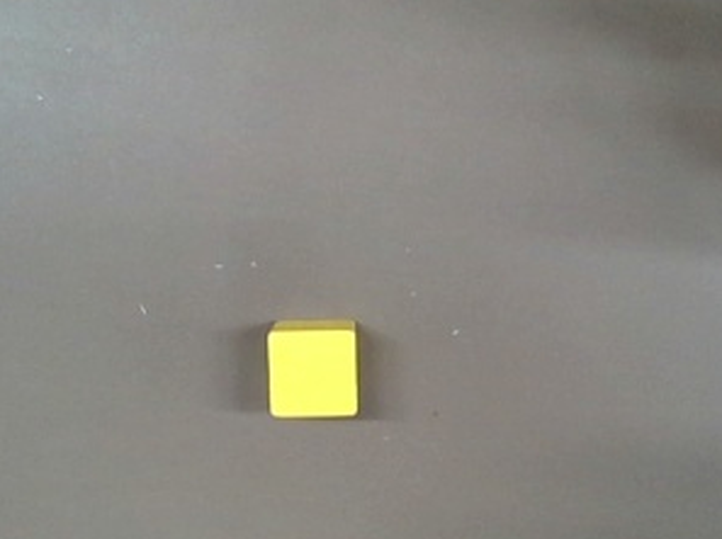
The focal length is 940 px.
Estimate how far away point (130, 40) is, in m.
0.578
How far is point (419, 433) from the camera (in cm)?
58.7
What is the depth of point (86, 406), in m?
0.588
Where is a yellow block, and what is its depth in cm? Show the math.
Pixel: (309, 355)
Edge pixels: (312, 321), (312, 416)
Apparent size = 416 - 321 = 95 px
True size ≈ 5.4 cm
Distance from the camera = focal length · true size / apparent size = 940 · 5.4 / 95 = 53.4 cm
